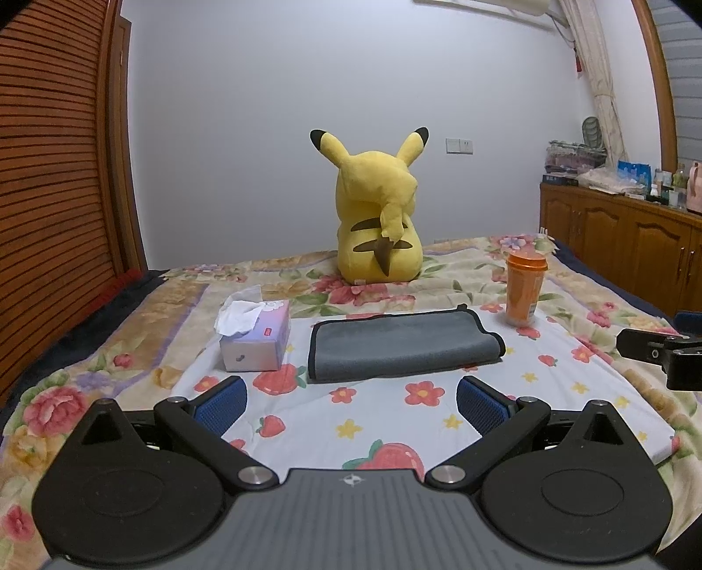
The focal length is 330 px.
What's the range from the camera to the spot at (441, 390) in centimeters?
Answer: 43.1 cm
the depth at the flowered cloth located at (377, 421) in centimeters?
Answer: 38.4 cm
Looking at this photo, is the spot at (512, 133) or the spot at (134, 379) farther from where the picture was taken?
Answer: the spot at (512, 133)
How far is the flowered cloth located at (377, 421) located from the spot at (441, 390) in centimeters?
Answer: 10.6 cm
